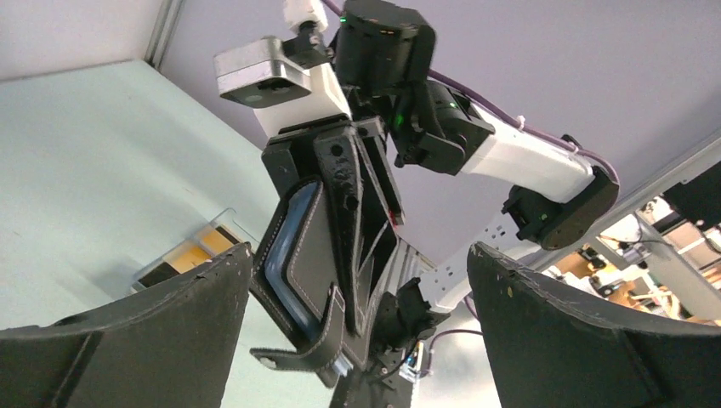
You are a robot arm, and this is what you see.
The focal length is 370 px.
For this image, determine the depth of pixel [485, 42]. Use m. 0.701m
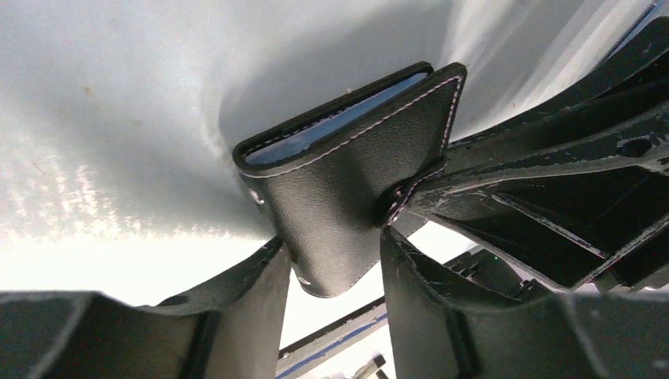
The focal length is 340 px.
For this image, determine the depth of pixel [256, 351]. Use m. 0.088m
